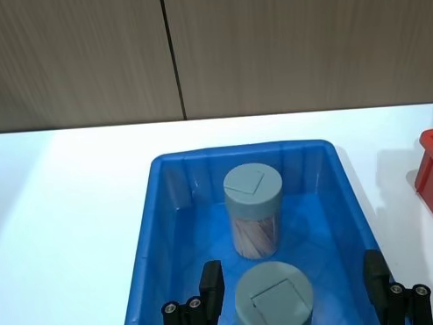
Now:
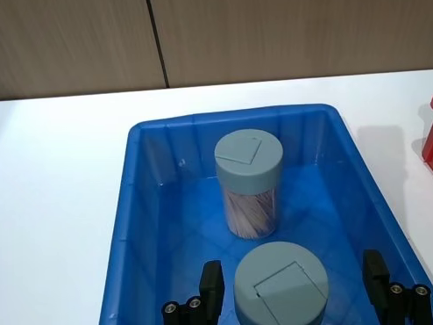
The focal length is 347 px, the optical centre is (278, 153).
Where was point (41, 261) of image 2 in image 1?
[73, 274]
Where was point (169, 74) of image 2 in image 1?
[187, 108]
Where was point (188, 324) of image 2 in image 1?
on the gripper
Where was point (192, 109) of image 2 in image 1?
[207, 140]
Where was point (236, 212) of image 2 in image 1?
[241, 235]
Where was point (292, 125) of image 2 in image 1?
[294, 158]
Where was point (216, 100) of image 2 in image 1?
[228, 132]
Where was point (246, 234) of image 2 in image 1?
[250, 254]
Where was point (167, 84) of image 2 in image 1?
[185, 117]
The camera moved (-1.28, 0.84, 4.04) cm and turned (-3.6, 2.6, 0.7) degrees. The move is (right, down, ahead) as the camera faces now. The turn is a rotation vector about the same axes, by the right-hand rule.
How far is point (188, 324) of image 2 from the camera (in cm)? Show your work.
In image 1: it moves with the camera, so can't triangulate
Estimated depth: about 15.2 cm
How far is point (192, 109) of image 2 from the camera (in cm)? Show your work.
In image 1: (207, 140)
Lens distortion: small
Corrected for the turn = (207, 140) rotated by (3.6, -2.6, -0.7) degrees = (190, 119)
Disparity in y = 119 - 109 = 10 px
Pixels from centre = 119 - 153 = -34 px
Depth = (focal length * move down - pixels from centre * move ahead) / disparity = (347 * 0.84 - (-34) * 4.04) / 10 = (291.48 - (-137.36)) / 10 = 428.84 / 10 = 42.9 cm
